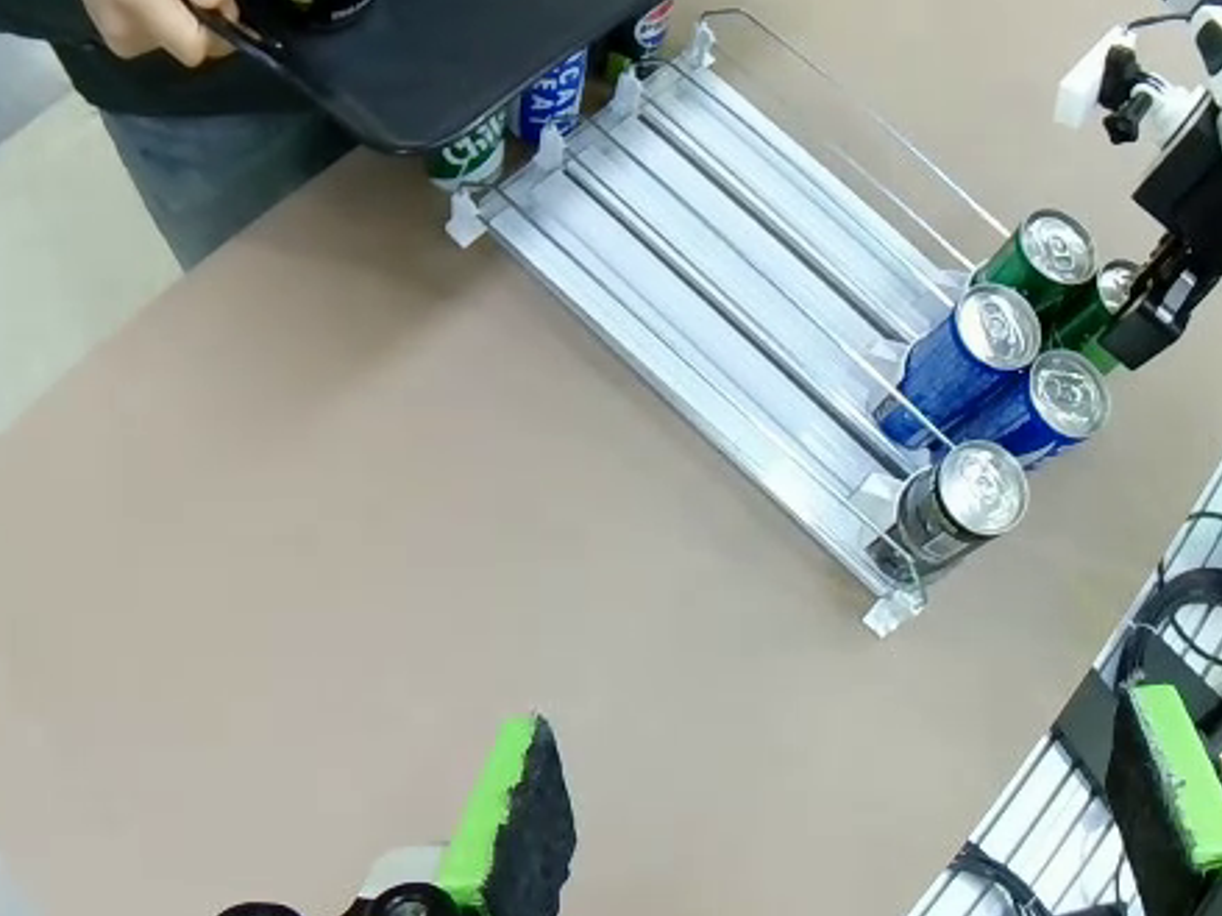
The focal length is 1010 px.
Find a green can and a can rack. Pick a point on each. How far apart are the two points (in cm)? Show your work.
Green can: at (1045, 260), depth ~ 56.0 cm
Can rack: at (766, 282), depth ~ 66.4 cm
Offset across the image ~ 16.0 cm
Depth offset = 66.4 - 56.0 = 10.4 cm
Straight-line distance = sqrt(offset across the image**2 + depth offset**2) = sqrt(16.0**2 + 10.4**2) = 19.1 cm
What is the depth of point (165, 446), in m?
0.530
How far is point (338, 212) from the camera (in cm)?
60.5
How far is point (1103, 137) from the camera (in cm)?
81.0
